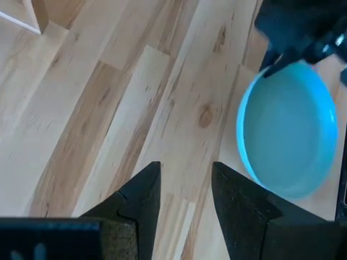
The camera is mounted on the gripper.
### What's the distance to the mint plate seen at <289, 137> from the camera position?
0.354 meters.

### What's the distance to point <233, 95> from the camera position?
0.338 meters.

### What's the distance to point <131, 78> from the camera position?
0.291 meters.

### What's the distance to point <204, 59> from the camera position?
0.333 meters.

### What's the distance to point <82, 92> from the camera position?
0.267 meters.

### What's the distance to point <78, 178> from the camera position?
0.249 meters.

